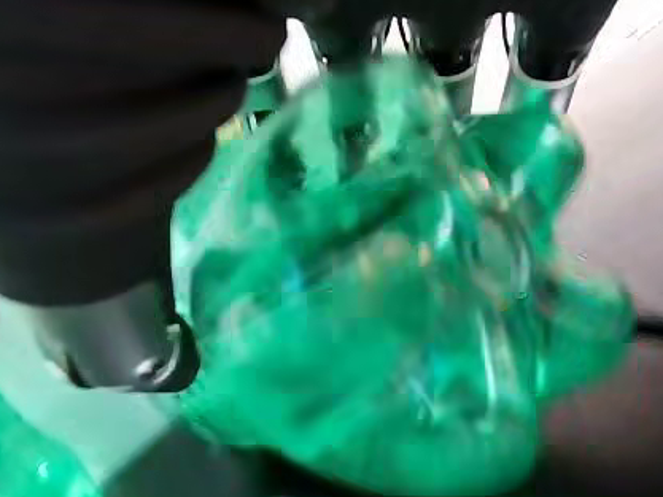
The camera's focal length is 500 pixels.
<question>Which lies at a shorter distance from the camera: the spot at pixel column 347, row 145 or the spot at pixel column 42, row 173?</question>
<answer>the spot at pixel column 42, row 173</answer>
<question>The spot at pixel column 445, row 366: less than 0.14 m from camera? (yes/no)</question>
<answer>yes</answer>
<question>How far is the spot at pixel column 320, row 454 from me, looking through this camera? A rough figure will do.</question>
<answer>about 0.09 m</answer>
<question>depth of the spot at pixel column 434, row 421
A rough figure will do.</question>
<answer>about 0.09 m</answer>
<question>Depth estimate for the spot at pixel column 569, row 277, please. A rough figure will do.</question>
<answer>about 0.10 m</answer>
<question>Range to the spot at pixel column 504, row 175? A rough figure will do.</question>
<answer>about 0.11 m</answer>
